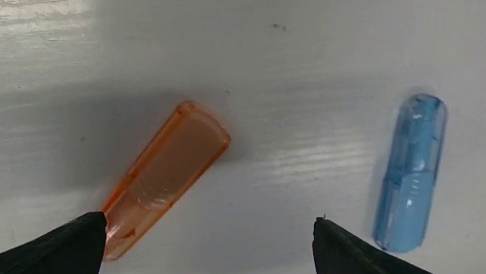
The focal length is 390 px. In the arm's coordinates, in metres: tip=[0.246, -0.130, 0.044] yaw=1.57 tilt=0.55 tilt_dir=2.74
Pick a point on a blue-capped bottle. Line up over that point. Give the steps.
Blue-capped bottle: at (410, 180)
Where the gripper would land: (192, 190)
Error right in the picture ≈ 0.108 m
Error up in the picture ≈ 0.000 m
Picture right, in the arm's axes = (cos(yaw), sin(yaw)) = (cos(1.57), sin(1.57)) = (0.001, 1.000)
Picture up, in the arm's axes = (-sin(yaw), cos(yaw)) = (-1.000, 0.001)
Move = error right × picture right + error up × picture up = 0.108 × (0.001, 1.000) + 0.000 × (-1.000, 0.001) = (0.000, 0.108) m
Goal = tip + move = (0.246, -0.130) + (0.000, 0.108) = (0.246, -0.022) m
Distance to move = √(0.000² + 0.108²) = 0.108 m
Lined up to begin with (within 0.02 m)? 0.108 ≥ 0.02, so no
